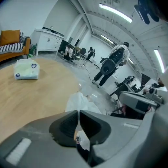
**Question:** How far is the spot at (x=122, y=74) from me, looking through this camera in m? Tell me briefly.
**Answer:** Looks like 4.17m.

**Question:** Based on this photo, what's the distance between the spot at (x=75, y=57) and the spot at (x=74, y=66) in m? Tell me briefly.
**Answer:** I'd say 0.34m.

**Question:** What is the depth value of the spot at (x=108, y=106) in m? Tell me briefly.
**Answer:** Around 1.24m.

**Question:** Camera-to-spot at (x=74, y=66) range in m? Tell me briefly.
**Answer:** I'd estimate 1.77m.

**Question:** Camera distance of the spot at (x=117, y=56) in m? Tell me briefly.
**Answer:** 1.07m from the camera.

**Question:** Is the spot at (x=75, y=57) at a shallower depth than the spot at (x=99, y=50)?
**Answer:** yes

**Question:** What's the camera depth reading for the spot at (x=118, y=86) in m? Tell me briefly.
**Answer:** I'd say 3.80m.

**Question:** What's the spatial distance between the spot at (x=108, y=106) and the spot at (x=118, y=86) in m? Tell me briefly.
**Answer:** Roughly 3.39m.

